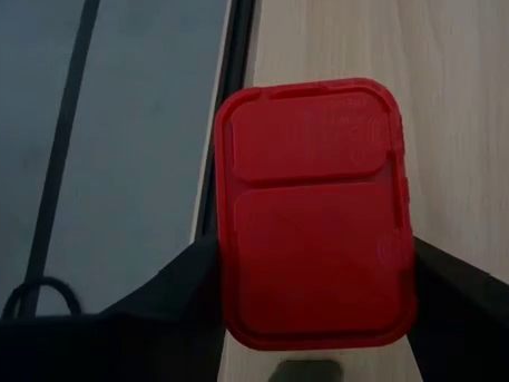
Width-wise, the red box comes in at 4 cm.
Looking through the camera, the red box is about 8 cm away.
